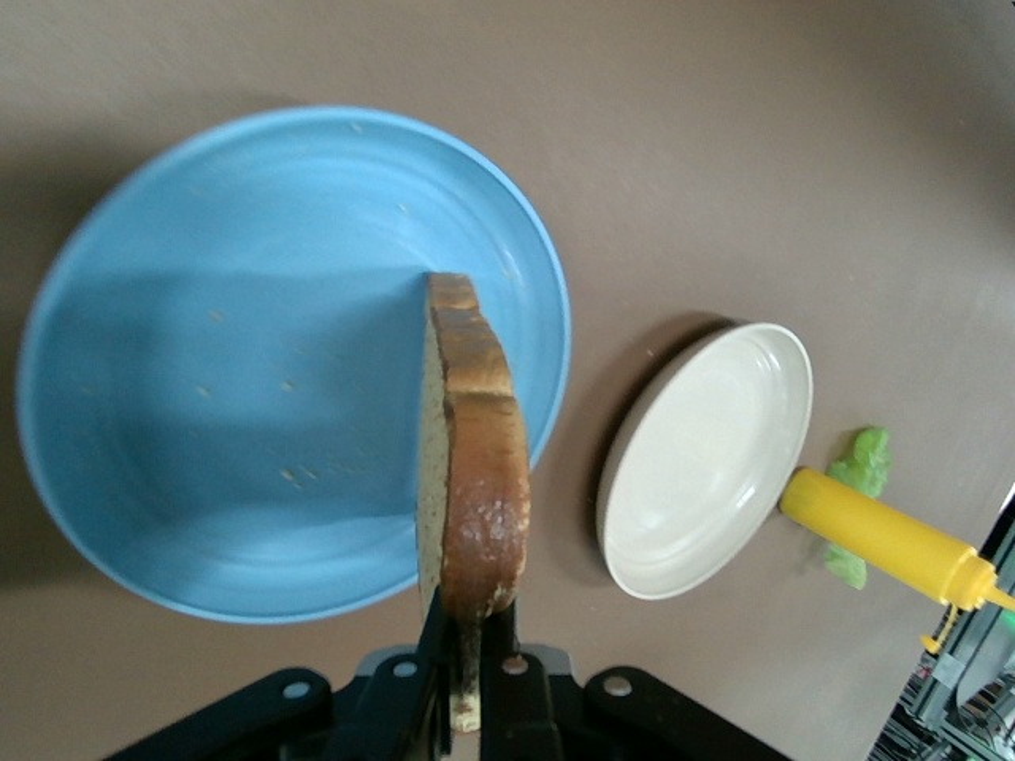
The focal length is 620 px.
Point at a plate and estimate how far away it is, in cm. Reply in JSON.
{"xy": [208, 398], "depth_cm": 21.3}
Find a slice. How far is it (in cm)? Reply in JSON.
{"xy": [473, 478], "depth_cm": 14.5}
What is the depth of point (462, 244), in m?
0.249
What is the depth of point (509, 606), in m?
0.147
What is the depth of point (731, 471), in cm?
45.5
